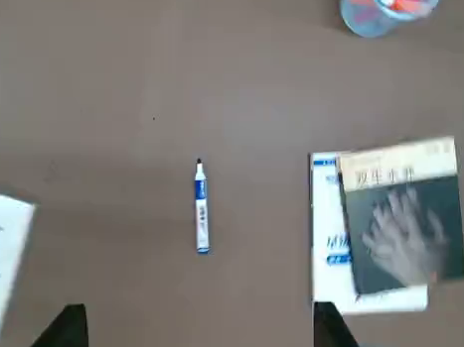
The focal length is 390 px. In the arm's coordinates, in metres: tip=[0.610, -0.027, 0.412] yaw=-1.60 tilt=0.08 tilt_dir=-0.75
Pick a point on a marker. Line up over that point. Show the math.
Marker: pixel (200, 177)
Going straight down, the gripper lands at: (205, 194)
Error right in the picture ≈ -0.007 m
Error up in the picture ≈ 0.023 m
Picture right, in the arm's axes = (cos(yaw), sin(yaw)) = (cos(-1.60), sin(-1.60)) = (-0.029, -1.000)
Picture up, in the arm's axes = (-sin(yaw), cos(yaw)) = (1.000, -0.029)
Move = error right × picture right + error up × picture up = -0.007 × (-0.029, -1.000) + 0.023 × (1.000, -0.029) = (0.023, 0.006) m
New position = tip + move = (0.610, -0.027) + (0.023, 0.006) = (0.633, -0.021) m
Distance to move = √(0.023² + 0.006²) = 0.024 m
Lined up before moving (within 0.02 m)? 0.024 ≥ 0.02, so no
